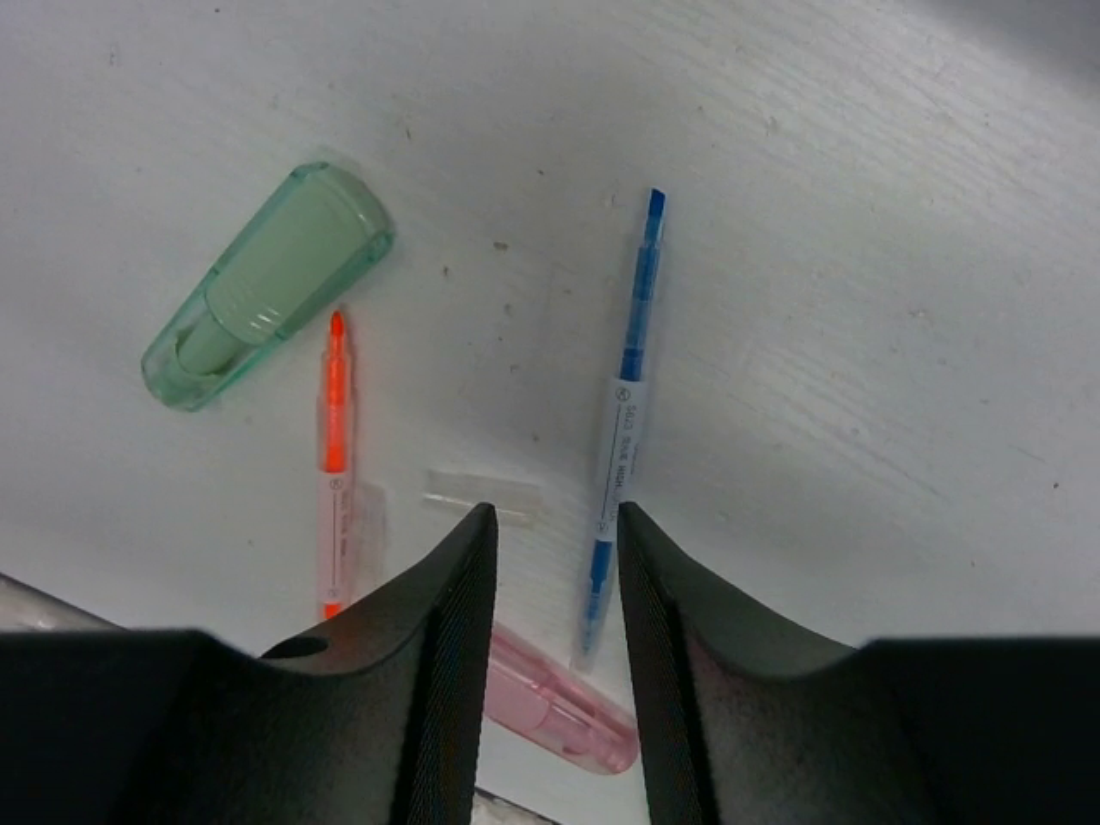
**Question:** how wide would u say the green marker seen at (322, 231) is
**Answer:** 1.0 in

